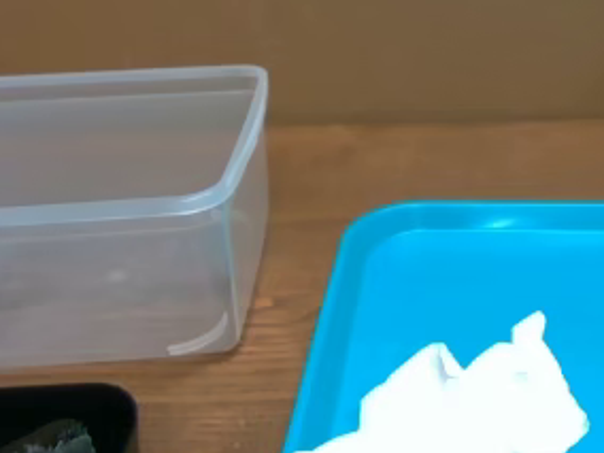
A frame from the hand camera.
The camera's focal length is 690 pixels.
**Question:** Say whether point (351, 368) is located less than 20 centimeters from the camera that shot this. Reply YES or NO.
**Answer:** NO

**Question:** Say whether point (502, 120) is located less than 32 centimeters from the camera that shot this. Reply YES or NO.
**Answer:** NO

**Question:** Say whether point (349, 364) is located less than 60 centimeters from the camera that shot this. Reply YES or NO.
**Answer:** YES

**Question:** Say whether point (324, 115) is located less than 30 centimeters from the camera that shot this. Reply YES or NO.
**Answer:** NO

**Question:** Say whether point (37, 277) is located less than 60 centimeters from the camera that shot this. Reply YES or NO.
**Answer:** YES

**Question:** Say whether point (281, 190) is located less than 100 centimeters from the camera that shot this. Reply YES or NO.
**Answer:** YES

